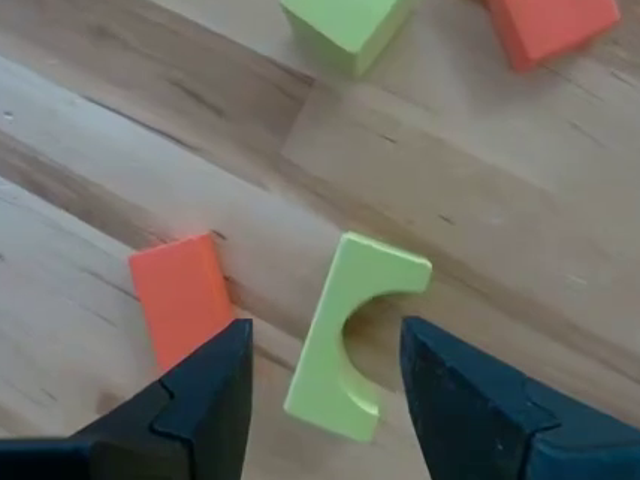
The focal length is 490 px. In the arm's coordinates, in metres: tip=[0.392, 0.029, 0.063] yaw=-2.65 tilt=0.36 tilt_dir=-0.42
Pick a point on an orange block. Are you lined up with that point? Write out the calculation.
Orange block: pixel (175, 269)
Going straight down, the gripper lands at: (352, 303)
Error right in the picture: about -0.064 m
Error up in the picture: about 0.008 m
Picture right, in the arm's axes = (cos(yaw), sin(yaw)) = (cos(-2.65), sin(-2.65)) = (-0.882, -0.472)
Picture up, in the arm's axes = (-sin(yaw), cos(yaw)) = (0.472, -0.882)
Move = error right * picture right + error up * picture up = -0.064 * (-0.882, -0.472) + 0.008 * (0.472, -0.882) = (0.060, 0.023) m
Target = tip + move = (0.392, 0.029) + (0.060, 0.023) = (0.452, 0.052) m
Length of the move = sqrt(0.060^2 + 0.023^2) = 0.064 m
Lined up (within 0.02 m)? 0.064 >= 0.02, so no
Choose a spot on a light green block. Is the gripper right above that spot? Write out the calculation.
Light green block: pixel (374, 269)
Going straight down, the gripper lands at: (352, 303)
Error right in the picture: about 0.007 m
Error up in the picture: about 0.011 m
Picture right, in the arm's axes = (cos(yaw), sin(yaw)) = (cos(-2.65), sin(-2.65)) = (-0.882, -0.472)
Picture up, in the arm's axes = (-sin(yaw), cos(yaw)) = (0.472, -0.882)
Move = error right * picture right + error up * picture up = 0.007 * (-0.882, -0.472) + 0.011 * (0.472, -0.882) = (-0.001, -0.013) m
Target = tip + move = (0.392, 0.029) + (-0.001, -0.013) = (0.391, 0.016) m
Length of the move = sqrt((-0.001)^2 + (-0.013)^2) = 0.013 m
Lined up (within 0.02 m)? 0.013 < 0.02, so yes
